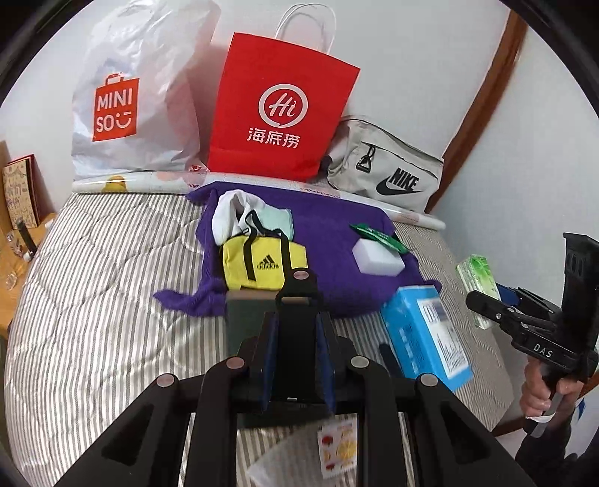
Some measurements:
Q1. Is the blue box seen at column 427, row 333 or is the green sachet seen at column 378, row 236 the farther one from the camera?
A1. The green sachet.

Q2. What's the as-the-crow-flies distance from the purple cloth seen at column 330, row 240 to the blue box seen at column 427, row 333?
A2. Roughly 8.3 inches.

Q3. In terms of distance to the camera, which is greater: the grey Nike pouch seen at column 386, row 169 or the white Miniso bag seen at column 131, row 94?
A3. The grey Nike pouch.

